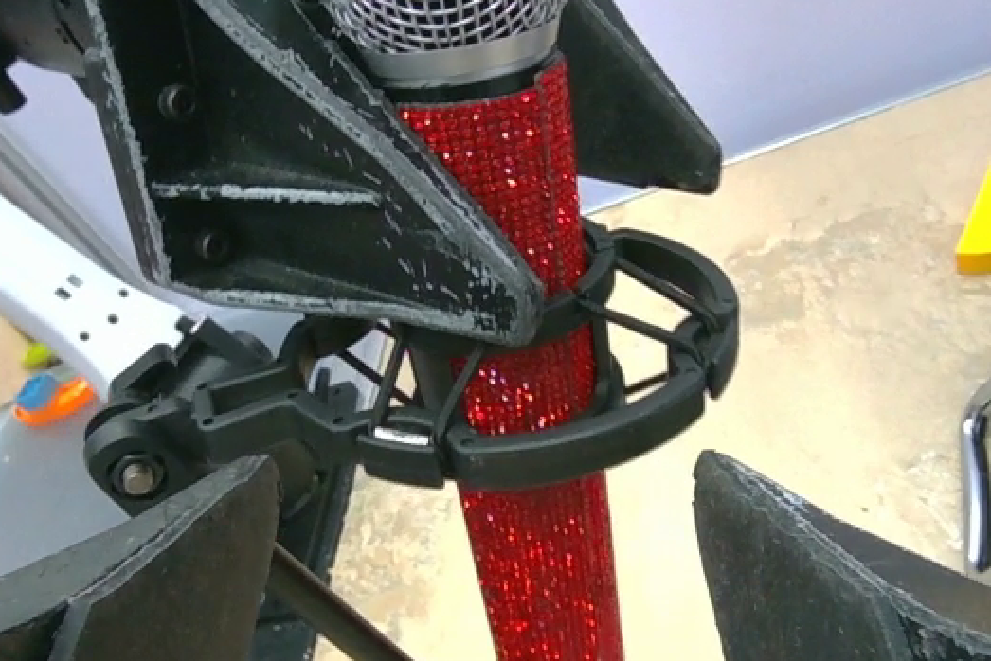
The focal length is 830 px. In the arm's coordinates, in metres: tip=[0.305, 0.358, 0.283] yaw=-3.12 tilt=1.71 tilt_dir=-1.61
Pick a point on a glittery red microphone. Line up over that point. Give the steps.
Glittery red microphone: pixel (546, 576)
Where the gripper would land: below the image
Error right in the image: about -0.011 m
Error up in the image: about 0.035 m
Image right, in the arm's axes = (cos(yaw), sin(yaw)) = (cos(-3.12), sin(-3.12)) = (-1.000, -0.022)
Image up, in the arm's axes = (-sin(yaw), cos(yaw)) = (0.022, -1.000)
Move = error right * image right + error up * image up = -0.011 * (-1.000, -0.022) + 0.035 * (0.022, -1.000) = (0.012, -0.035) m
Goal = tip + move = (0.305, 0.358) + (0.012, -0.035) = (0.317, 0.323) m
Length of the move = sqrt(0.012^2 + (-0.035)^2) = 0.037 m
Lined up before the move (within 0.02 m)? 0.037 >= 0.02, so no
